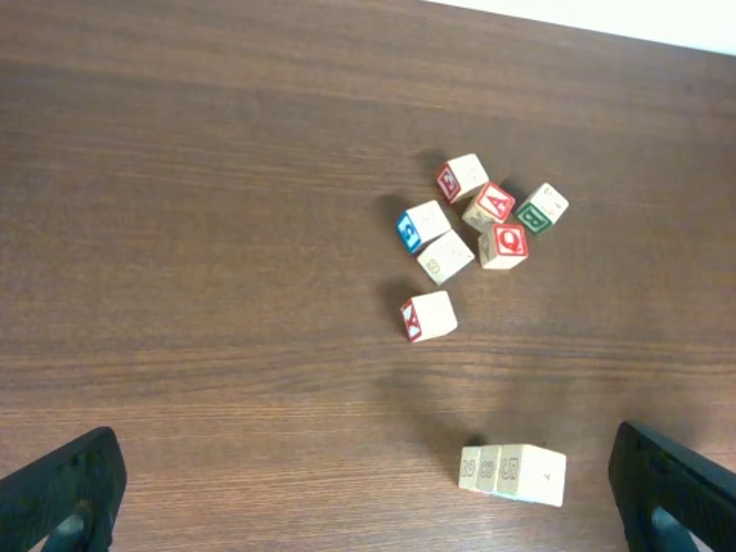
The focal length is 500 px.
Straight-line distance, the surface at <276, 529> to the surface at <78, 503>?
28.9 cm
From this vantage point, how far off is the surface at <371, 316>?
40.6 cm
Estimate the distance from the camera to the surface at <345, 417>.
37.3 cm
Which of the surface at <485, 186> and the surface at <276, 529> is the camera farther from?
the surface at <485, 186>
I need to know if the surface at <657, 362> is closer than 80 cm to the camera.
yes
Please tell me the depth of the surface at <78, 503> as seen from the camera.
8.1 cm
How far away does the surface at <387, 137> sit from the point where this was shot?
47.3 cm
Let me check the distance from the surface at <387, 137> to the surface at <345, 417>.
26.0 cm
